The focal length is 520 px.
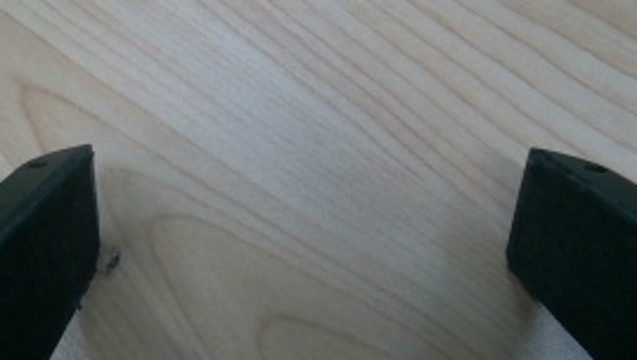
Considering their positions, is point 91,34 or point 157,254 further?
point 91,34

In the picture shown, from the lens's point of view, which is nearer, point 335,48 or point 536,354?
point 536,354

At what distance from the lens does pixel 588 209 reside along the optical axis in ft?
0.26

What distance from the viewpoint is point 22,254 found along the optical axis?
63 millimetres

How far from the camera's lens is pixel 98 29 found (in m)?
0.12

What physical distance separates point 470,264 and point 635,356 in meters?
0.04

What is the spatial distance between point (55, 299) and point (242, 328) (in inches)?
1.42

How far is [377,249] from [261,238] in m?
0.02

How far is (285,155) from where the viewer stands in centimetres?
11.3

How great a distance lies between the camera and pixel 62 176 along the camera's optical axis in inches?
2.92

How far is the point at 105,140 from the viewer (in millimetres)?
110

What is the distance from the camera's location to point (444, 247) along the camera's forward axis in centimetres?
10.9

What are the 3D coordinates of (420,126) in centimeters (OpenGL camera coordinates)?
(2.3, 1.2, -12.0)

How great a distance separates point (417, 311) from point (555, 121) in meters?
0.06

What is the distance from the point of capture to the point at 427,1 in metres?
0.14

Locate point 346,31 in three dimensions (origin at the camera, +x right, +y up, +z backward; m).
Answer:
(0.007, 0.037, -0.130)

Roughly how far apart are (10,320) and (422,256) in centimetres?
7.5

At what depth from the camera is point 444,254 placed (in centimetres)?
10.8

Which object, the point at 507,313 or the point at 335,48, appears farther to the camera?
the point at 335,48

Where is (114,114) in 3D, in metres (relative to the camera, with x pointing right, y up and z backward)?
(-0.047, 0.015, -0.113)

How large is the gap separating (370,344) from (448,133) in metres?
0.05
